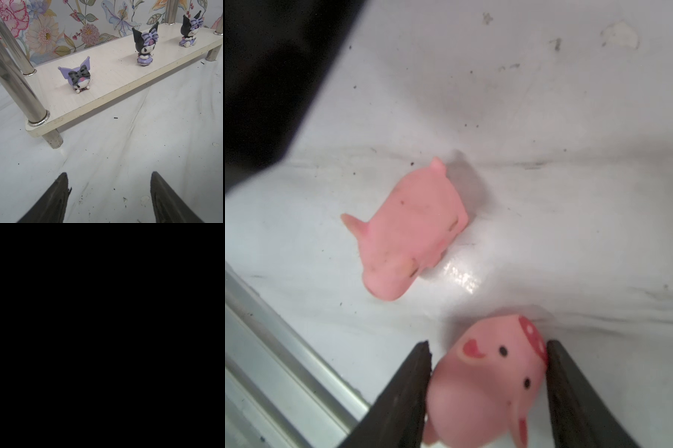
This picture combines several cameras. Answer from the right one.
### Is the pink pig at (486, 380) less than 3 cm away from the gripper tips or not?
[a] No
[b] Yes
b

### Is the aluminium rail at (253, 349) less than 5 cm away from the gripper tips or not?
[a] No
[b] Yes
a

